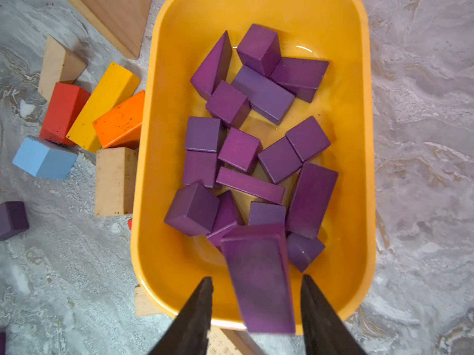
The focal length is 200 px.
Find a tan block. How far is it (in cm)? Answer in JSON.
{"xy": [116, 160], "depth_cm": 18.6}
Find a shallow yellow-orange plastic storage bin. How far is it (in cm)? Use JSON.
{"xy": [321, 28], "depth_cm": 18.2}
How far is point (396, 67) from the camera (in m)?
0.21
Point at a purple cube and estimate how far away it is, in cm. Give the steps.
Position in the image: (191, 215)
Endpoints: (184, 233), (204, 187)
Size in the image = sqrt((204 - 184)**2 + (233 - 187)**2) = 50 px
Actual size ~ 4.1 cm
Depth = focal length * actual size / size in the image = 200 * 4.1 / 50 = 16.4 cm
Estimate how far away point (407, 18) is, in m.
0.21
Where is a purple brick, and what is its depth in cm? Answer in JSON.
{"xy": [298, 74], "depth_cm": 19.2}
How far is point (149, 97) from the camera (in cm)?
15.0
